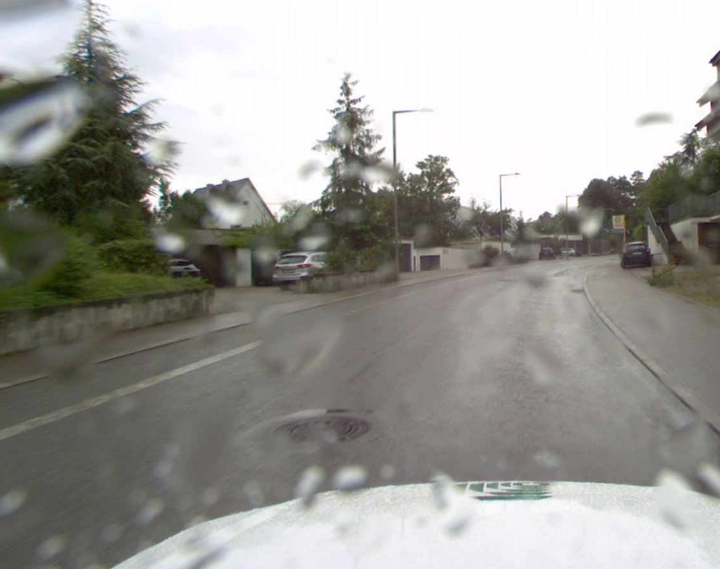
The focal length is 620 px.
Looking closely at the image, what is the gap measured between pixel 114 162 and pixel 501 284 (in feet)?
50.6

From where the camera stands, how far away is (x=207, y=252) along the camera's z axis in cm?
3307

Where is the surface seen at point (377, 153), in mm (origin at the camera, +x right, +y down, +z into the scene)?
(1036, -6352, 30512)

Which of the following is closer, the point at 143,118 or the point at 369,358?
the point at 369,358

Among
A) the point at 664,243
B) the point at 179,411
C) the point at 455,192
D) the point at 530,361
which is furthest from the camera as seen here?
the point at 455,192

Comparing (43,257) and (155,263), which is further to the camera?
(155,263)

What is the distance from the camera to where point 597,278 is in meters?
27.9

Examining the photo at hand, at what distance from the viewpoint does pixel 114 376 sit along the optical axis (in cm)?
884

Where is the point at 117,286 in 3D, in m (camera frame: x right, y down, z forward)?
(-4.37, 0.00, 12.97)

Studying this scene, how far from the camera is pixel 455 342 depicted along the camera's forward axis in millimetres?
10578

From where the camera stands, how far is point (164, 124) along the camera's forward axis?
79.0 ft

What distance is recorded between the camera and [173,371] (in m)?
9.01

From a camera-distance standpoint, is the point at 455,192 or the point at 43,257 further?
the point at 455,192

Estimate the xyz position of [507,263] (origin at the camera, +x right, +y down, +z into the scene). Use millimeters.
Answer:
(13603, -1928, 55198)

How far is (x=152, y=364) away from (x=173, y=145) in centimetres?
1622

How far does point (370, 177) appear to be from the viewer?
109 feet

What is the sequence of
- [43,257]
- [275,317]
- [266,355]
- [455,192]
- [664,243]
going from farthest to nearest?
[455,192] > [664,243] > [275,317] > [43,257] > [266,355]

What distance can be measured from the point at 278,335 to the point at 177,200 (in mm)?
28225

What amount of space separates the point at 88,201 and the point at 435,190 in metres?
47.5

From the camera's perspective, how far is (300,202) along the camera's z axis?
3539 cm

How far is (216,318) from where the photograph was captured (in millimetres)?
15242

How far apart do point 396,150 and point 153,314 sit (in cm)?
1905

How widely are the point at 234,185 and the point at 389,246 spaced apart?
1224 inches
